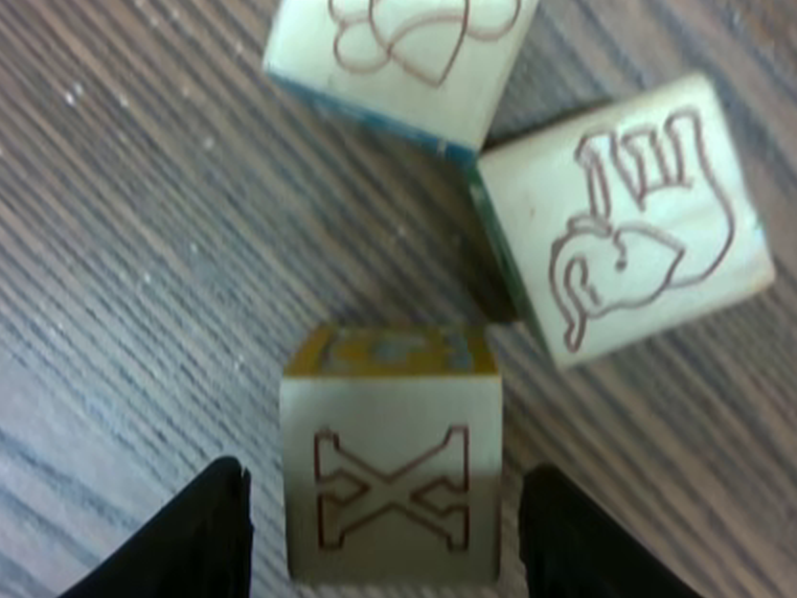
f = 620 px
> As the camera sees it, on which side, right or left, is the bee cube at (391, 409) free to be touched without a sideways swipe also catching the elephant cube at (625, 229)?
left
> To guard the bee cube at (391, 409) against a sideways collision with the elephant cube at (625, 229), on which side of the bee cube at (391, 409) should a bumper go, right or left?
right
